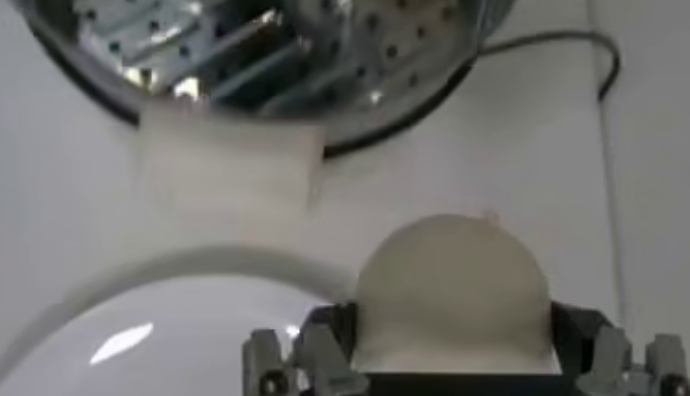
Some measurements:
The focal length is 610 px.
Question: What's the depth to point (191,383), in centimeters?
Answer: It's 46.0 cm away.

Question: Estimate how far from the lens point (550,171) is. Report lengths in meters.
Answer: It's 0.536 m away.

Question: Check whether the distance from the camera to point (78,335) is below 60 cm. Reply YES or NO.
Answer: YES.

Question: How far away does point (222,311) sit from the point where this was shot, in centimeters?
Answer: Point (222,311) sits about 46.7 cm away.

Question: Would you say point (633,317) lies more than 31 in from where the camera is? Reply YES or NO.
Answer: NO.

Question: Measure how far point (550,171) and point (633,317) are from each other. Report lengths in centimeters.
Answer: 14.9 cm

